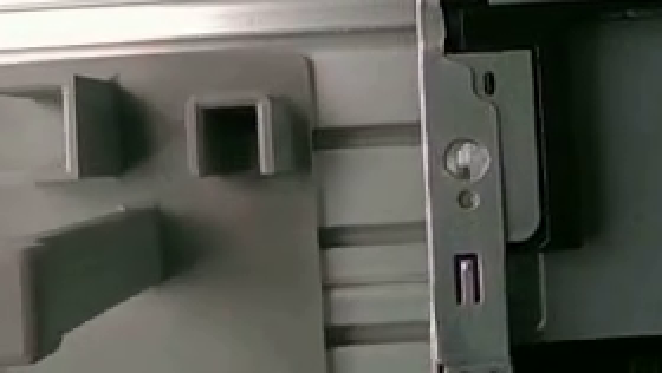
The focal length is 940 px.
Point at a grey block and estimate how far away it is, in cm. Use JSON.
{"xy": [1, 300], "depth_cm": 23.1}
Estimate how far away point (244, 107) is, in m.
0.339
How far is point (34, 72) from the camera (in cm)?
36.8
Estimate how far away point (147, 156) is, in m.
0.370
